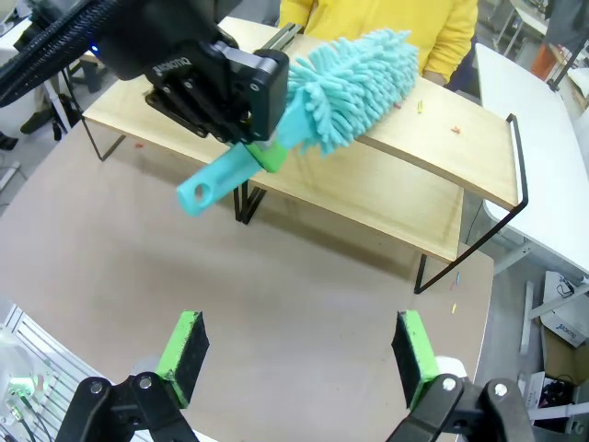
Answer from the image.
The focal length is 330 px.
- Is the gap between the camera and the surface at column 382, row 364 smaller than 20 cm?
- No
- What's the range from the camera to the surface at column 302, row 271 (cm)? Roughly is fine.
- 67 cm
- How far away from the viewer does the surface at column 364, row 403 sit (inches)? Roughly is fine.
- 22 in
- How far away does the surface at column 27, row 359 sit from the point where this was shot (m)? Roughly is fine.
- 0.58 m
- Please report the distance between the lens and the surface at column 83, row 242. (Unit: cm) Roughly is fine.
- 63 cm
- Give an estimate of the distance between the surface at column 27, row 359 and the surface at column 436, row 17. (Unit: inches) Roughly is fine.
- 54 in
